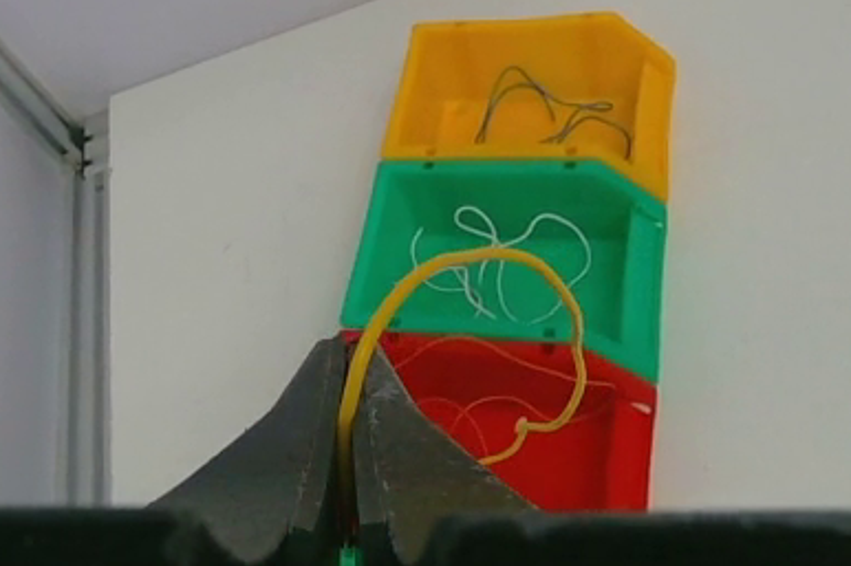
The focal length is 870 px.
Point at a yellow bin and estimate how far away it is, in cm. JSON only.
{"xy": [543, 89], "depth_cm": 64.2}
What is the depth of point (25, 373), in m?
0.665
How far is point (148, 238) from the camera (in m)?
0.705
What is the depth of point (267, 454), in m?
0.093
